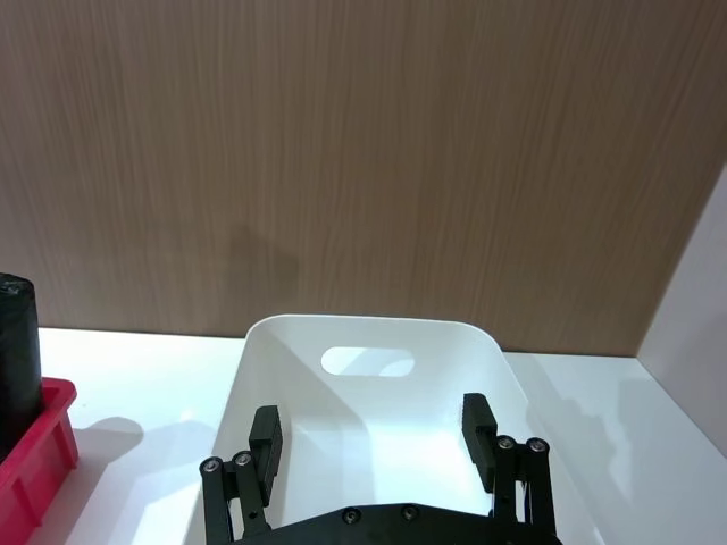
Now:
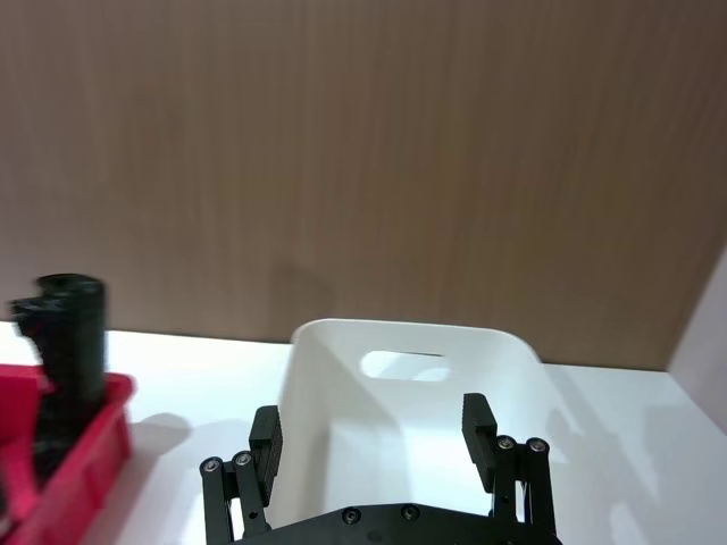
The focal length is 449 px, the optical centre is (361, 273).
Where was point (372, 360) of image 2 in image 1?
[333, 357]
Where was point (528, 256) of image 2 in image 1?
[497, 243]
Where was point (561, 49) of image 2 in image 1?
[527, 26]
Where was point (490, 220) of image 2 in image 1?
[456, 207]
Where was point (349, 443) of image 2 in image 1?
[311, 442]
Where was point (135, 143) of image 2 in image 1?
[75, 128]
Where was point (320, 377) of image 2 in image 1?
[279, 375]
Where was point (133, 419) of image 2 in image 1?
[81, 425]
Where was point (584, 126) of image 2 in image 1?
[551, 108]
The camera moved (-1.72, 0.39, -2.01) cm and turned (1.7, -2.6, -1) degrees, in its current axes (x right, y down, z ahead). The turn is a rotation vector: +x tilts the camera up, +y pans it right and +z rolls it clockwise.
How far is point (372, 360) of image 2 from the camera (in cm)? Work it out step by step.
Same point in image 1: (333, 357)
Lens distortion: small
With the camera's turn undone = (333, 357) rotated by (-1.7, 2.6, 1) degrees = (352, 370)
Disparity in x = 352 - 372 = -20 px
Pixels from centre = 352 - 361 = -9 px
Depth = (focal length · move right - pixels from centre · move ahead) / disparity = (449 · (-1.72) - (-9) · (-2.01)) / (-20) = (-772.28 - 18.09) / (-20) = -790.37 / (-20) = 39.5 cm
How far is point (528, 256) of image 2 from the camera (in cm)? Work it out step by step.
Same point in image 1: (497, 243)
Lens distortion: small
With the camera's turn undone = (497, 243) rotated by (-1.7, 2.6, 1) degrees = (520, 259)
Disparity in x = 520 - 528 = -8 px, too small to triangulate
Depth ≈ 48.4 cm
